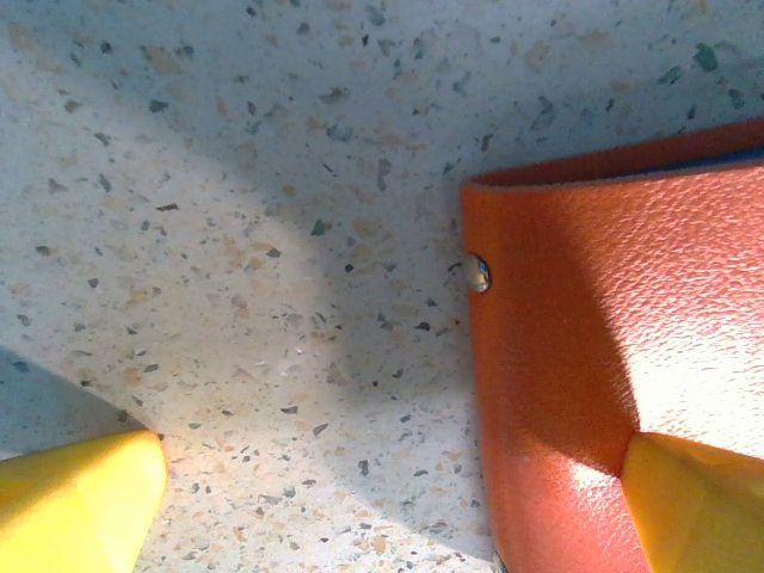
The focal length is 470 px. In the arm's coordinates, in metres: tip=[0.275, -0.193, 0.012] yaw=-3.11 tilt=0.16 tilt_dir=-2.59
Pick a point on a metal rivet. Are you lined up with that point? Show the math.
Metal rivet: pixel (475, 269)
Where the gripper would land: (385, 440)
Error right in the picture ≈ 0.013 m
Error up in the picture ≈ 0.042 m
Picture right, in the arm's axes = (cos(yaw), sin(yaw)) = (cos(-3.11), sin(-3.11)) = (-1.000, -0.032)
Picture up, in the arm's axes = (-sin(yaw), cos(yaw)) = (0.032, -1.000)
Move = error right × picture right + error up × picture up = 0.013 × (-1.000, -0.032) + 0.042 × (0.032, -1.000) = (-0.012, -0.042) m
Target = tip + move = (0.275, -0.193) + (-0.012, -0.042) = (0.263, -0.235) m
Length of the move = √((-0.012)² + (-0.042)²) = 0.044 m
Lined up (within 0.02 m)? 0.044 ≥ 0.02, so no
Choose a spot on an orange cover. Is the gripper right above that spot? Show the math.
Orange cover: pixel (616, 322)
Where the gripper would land: (385, 440)
Error right in the picture ≈ 0.036 m
Error up in the picture ≈ 0.032 m
Picture right, in the arm's axes = (cos(yaw), sin(yaw)) = (cos(-3.11), sin(-3.11)) = (-1.000, -0.032)
Picture up, in the arm's axes = (-sin(yaw), cos(yaw)) = (0.032, -1.000)
Move = error right × picture right + error up × picture up = 0.036 × (-1.000, -0.032) + 0.032 × (0.032, -1.000) = (-0.035, -0.033) m
Target = tip + move = (0.275, -0.193) + (-0.035, -0.033) = (0.240, -0.226) m
Length of the move = √((-0.035)² + (-0.033)²) = 0.048 m
Lined up (within 0.02 m)? 0.048 ≥ 0.02, so no
